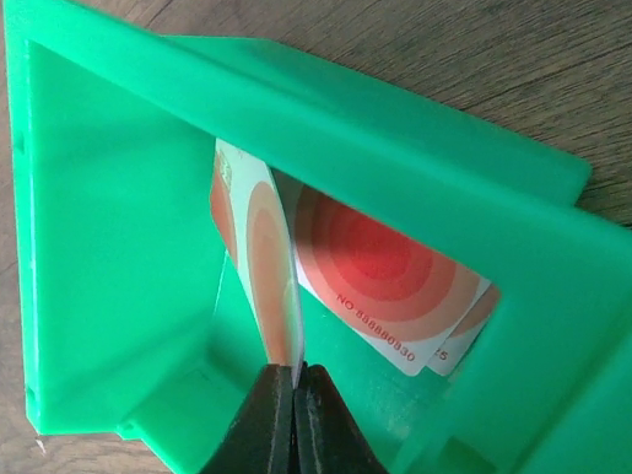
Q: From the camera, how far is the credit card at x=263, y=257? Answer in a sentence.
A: The range from the camera to the credit card at x=263, y=257 is 4.1 inches.
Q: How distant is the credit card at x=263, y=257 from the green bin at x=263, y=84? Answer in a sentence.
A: Measured point to point, the green bin at x=263, y=84 and the credit card at x=263, y=257 are 1.7 inches apart.
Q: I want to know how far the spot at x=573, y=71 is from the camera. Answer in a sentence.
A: Along the camera's viewing axis, the spot at x=573, y=71 is 4.4 inches out.
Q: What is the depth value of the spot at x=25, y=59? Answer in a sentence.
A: The image puts the spot at x=25, y=59 at a depth of 3.7 inches.
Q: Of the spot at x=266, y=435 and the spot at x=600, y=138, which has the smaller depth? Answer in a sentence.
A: Depth-wise, of the spot at x=266, y=435 and the spot at x=600, y=138, the nearer is the spot at x=266, y=435.
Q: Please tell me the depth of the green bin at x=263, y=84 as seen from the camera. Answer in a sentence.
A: The image puts the green bin at x=263, y=84 at a depth of 2.7 inches.
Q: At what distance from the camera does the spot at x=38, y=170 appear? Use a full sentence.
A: The distance between the camera and the spot at x=38, y=170 comes out to 4.2 inches.
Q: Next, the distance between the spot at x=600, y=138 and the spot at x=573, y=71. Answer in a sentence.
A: The spot at x=600, y=138 and the spot at x=573, y=71 are 0.6 inches apart.
